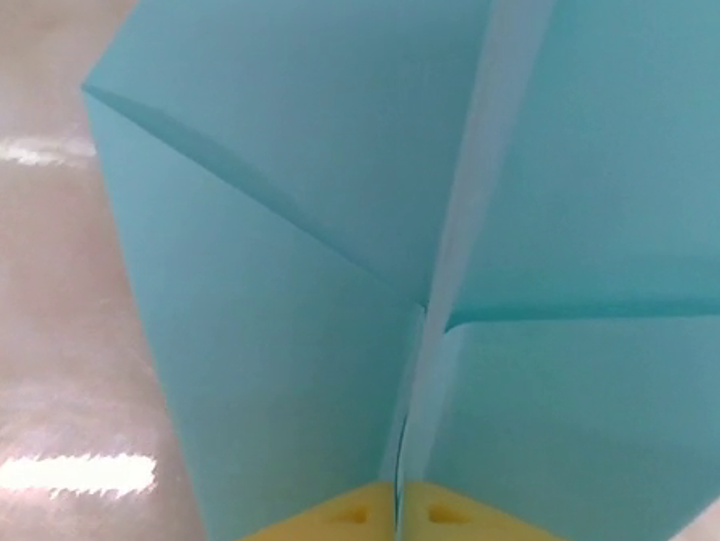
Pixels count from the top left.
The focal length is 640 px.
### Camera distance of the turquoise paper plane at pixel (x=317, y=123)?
0.09m

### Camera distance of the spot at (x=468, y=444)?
0.10m

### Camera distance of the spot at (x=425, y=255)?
0.10m

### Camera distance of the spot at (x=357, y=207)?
0.10m

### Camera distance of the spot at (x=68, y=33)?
0.09m

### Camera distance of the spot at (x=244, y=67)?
0.09m

